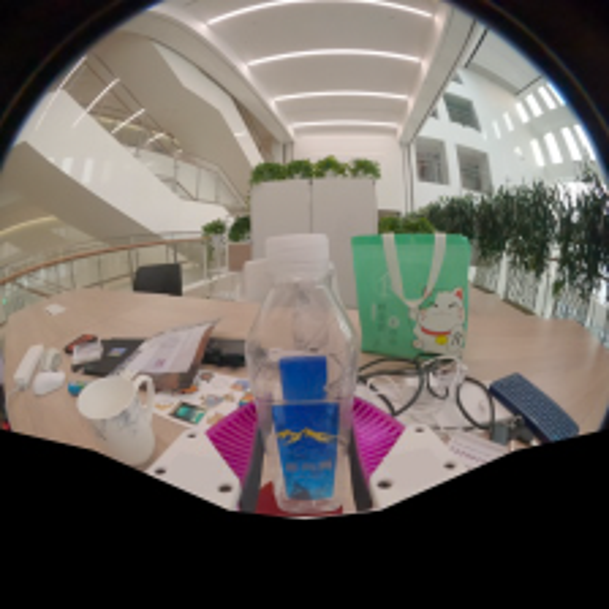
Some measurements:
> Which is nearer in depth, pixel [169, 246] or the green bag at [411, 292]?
the green bag at [411, 292]
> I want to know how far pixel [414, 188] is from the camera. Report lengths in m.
5.530 meters
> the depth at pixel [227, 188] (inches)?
216.5 inches
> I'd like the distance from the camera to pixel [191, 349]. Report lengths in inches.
17.0 inches
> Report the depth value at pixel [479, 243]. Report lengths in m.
2.675 meters
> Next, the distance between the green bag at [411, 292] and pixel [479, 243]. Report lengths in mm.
3344 millimeters
